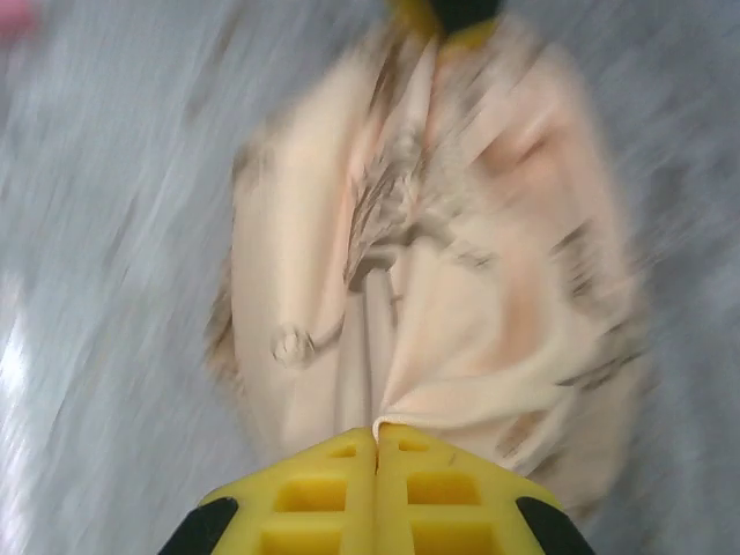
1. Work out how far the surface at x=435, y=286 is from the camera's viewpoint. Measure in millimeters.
Roughly 133 mm.
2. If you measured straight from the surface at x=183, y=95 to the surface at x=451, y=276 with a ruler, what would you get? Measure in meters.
Close to 0.224 m.
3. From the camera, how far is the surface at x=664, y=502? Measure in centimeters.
Depth: 24.6 cm.
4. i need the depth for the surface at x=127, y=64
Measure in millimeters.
Somewhere near 272 mm.
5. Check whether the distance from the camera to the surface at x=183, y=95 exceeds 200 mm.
Yes.
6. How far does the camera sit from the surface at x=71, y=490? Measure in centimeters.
I'd say 18.5 cm.
